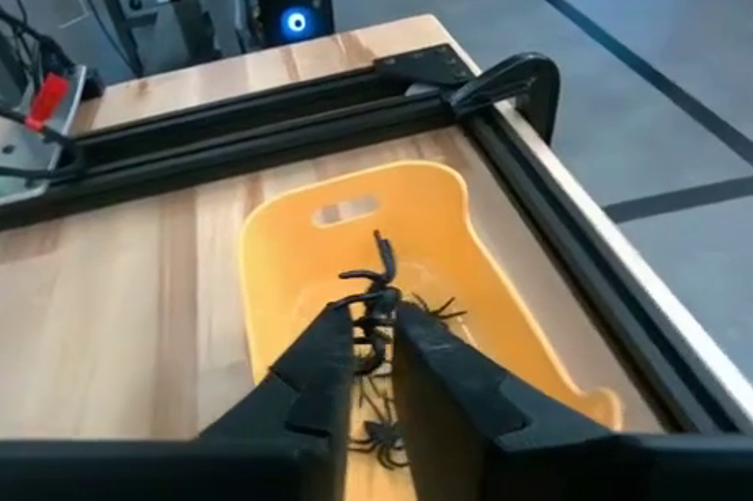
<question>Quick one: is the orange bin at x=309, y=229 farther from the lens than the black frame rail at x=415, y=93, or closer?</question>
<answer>closer</answer>
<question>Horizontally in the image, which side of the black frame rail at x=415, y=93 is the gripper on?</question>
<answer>left</answer>
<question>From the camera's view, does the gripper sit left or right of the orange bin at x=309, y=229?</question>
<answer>right</answer>
